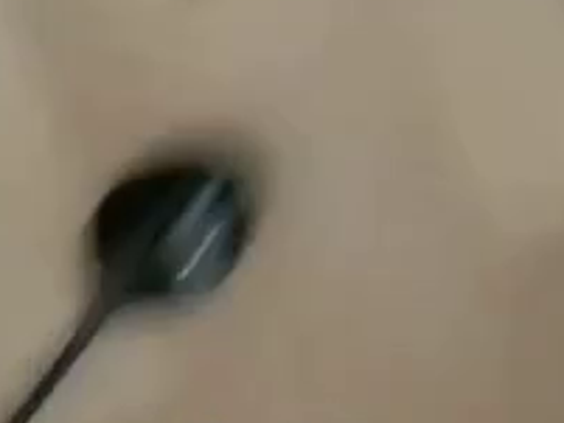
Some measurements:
**Question:** Depth of the dark spoon at (40, 393) from the viewer in inches? Answer in a sentence.
**Answer:** It's roughly 9.6 inches from the lens.

**Question:** How far off is the spot at pixel (329, 105) from whoever took this picture in inches? Answer in a sentence.
**Answer:** That's 9.9 inches.

**Question:** The spot at pixel (548, 93) to the dark spoon at (40, 393), how far in inches? Tell me briefly.
**Answer:** About 6.4 inches.

**Question:** Estimate depth: the spot at pixel (324, 326). Give it in inches. Tell me briefly.
**Answer:** Looks like 10.1 inches.

**Question:** Work out how far the spot at pixel (542, 259) is from the camera's viewpoint. Give it in inches. Tell me briefly.
**Answer:** Depth: 10.5 inches.

**Question:** Camera distance of the spot at pixel (548, 93) in inches? Tell me briefly.
**Answer:** Depth: 10.3 inches.

